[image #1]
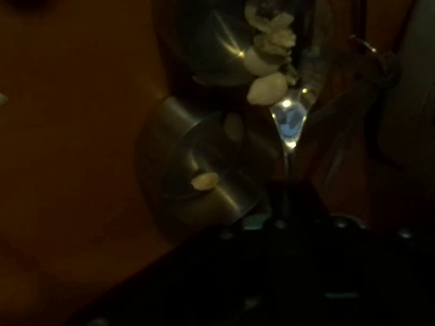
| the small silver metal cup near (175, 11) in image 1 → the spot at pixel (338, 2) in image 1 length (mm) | 117 |
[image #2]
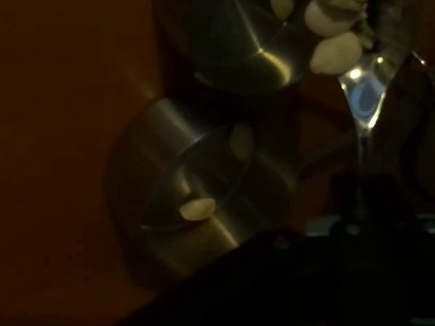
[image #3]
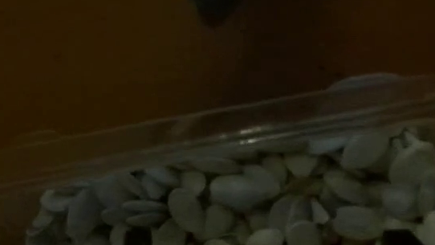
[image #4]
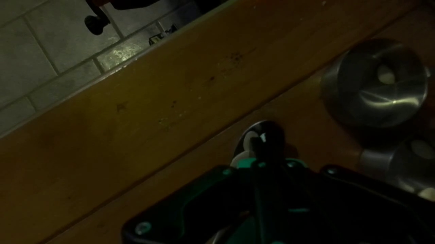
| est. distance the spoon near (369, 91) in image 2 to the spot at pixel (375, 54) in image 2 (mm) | 12 |
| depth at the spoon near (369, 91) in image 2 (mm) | 154 |
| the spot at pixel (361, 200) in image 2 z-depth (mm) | 142 |
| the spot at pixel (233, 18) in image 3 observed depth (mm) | 229 |
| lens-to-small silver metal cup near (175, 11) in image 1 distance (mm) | 151 |
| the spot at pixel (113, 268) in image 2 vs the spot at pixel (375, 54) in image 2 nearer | spot at pixel (375, 54) in image 2 |
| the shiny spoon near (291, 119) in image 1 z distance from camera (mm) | 158 |
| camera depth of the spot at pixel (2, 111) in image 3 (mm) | 249 |
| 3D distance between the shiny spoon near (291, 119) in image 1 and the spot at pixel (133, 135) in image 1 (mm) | 82 |
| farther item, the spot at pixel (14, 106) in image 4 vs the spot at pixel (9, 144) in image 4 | spot at pixel (14, 106) in image 4 |
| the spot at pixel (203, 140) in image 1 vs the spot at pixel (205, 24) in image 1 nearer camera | spot at pixel (205, 24) in image 1 |
